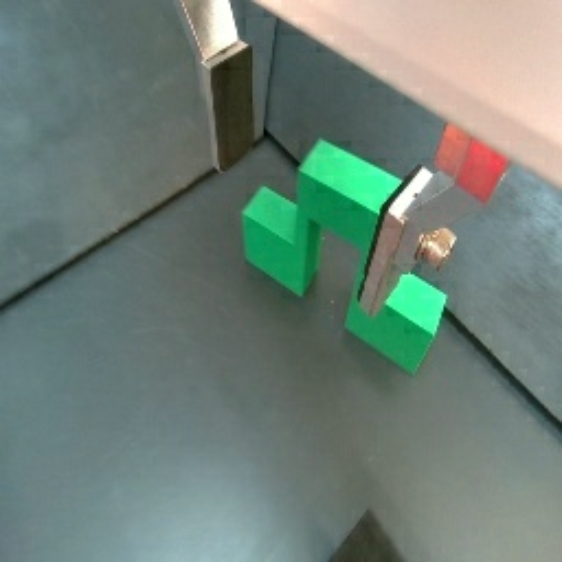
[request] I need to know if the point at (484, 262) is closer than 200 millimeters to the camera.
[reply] nope
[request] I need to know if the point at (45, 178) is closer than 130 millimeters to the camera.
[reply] nope
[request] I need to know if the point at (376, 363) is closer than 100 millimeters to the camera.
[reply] nope
